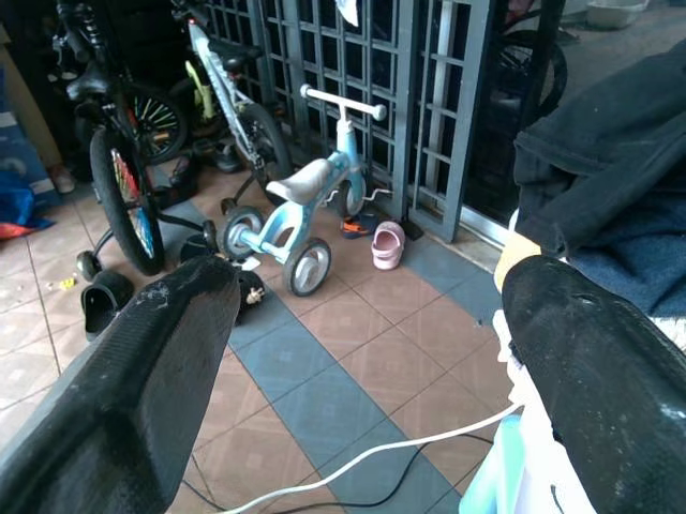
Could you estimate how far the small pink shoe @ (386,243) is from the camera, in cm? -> 138.5
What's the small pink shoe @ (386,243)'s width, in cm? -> 10.2
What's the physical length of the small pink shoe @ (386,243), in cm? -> 16.1
